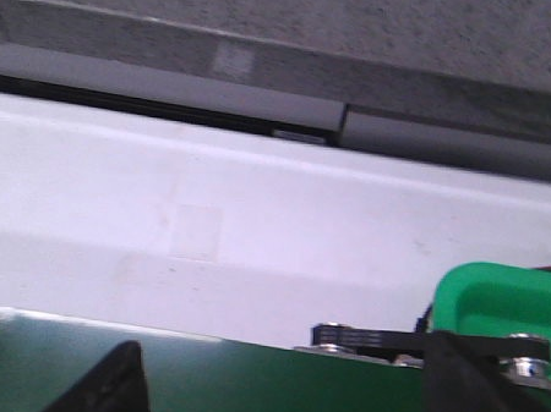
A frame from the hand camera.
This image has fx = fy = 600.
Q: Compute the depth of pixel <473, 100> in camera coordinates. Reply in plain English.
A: The camera is separated from pixel <473, 100> by 383 millimetres.
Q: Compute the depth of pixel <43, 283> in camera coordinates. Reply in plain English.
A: The camera is separated from pixel <43, 283> by 360 millimetres.
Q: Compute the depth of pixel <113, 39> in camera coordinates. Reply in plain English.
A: The camera is separated from pixel <113, 39> by 376 millimetres.
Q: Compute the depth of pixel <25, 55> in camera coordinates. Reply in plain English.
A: The camera is separated from pixel <25, 55> by 408 millimetres.
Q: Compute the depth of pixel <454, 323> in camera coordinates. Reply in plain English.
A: The camera is separated from pixel <454, 323> by 345 millimetres.
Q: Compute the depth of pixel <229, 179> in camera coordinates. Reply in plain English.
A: The camera is separated from pixel <229, 179> by 423 millimetres.
